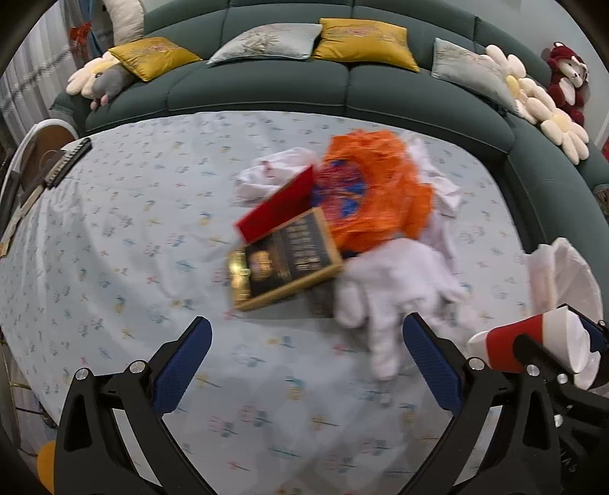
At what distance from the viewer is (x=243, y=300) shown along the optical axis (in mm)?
183

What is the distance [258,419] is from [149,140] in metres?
0.476

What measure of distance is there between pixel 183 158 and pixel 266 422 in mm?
352

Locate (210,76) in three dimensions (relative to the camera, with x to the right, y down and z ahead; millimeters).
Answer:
(-364, -653, 668)

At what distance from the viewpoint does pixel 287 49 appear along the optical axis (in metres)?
0.653

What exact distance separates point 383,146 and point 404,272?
10.7 cm

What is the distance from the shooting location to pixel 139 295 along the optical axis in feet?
0.629

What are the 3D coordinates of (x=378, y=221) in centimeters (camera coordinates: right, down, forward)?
(5.4, -1.9, 16.8)

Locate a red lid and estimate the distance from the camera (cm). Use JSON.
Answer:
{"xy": [279, 206], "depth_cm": 19.8}

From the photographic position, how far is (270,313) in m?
0.191

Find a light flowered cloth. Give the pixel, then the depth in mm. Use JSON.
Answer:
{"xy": [133, 236], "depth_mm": 229}

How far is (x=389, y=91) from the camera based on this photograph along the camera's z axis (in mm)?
612

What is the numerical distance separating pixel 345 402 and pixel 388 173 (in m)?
0.187

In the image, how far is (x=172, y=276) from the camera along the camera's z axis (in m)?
0.205

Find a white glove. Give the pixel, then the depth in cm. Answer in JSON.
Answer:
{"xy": [384, 289], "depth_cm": 16.8}

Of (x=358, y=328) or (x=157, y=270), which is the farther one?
(x=157, y=270)

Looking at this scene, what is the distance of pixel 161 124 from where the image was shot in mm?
375

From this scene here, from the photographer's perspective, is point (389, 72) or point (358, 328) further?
point (389, 72)

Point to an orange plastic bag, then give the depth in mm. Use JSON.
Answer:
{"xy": [375, 190], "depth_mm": 184}

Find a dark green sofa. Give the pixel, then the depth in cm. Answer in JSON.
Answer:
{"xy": [266, 87], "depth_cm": 65.1}

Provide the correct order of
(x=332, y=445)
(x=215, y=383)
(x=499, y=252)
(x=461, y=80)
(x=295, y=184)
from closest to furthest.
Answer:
(x=332, y=445), (x=215, y=383), (x=295, y=184), (x=499, y=252), (x=461, y=80)

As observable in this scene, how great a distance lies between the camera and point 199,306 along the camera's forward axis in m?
0.191
